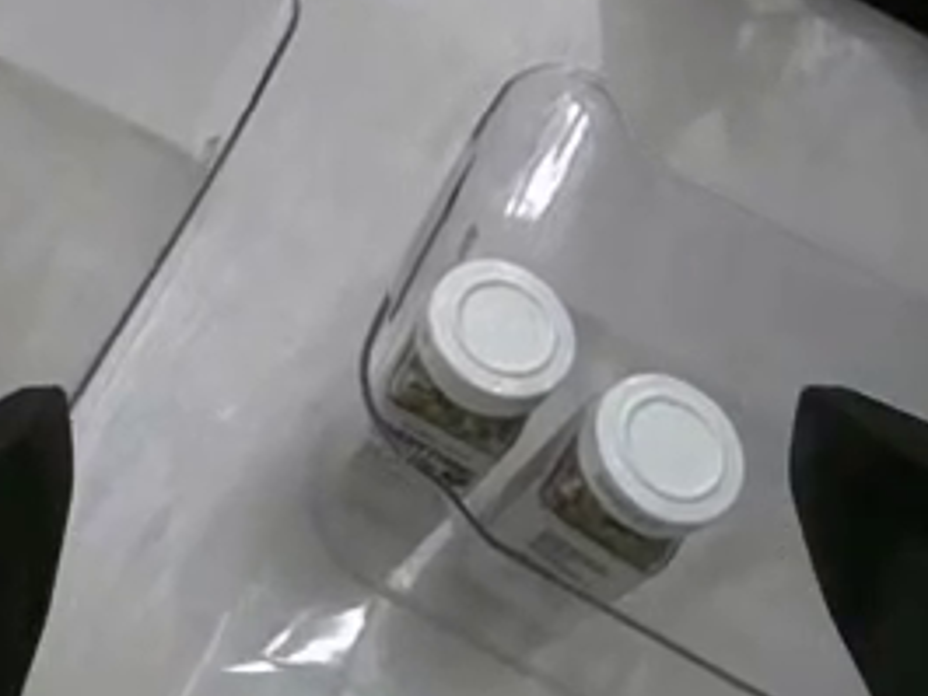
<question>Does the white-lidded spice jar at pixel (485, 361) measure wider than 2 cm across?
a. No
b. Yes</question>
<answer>b</answer>
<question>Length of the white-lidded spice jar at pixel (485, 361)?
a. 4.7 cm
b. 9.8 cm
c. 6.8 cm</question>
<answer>c</answer>
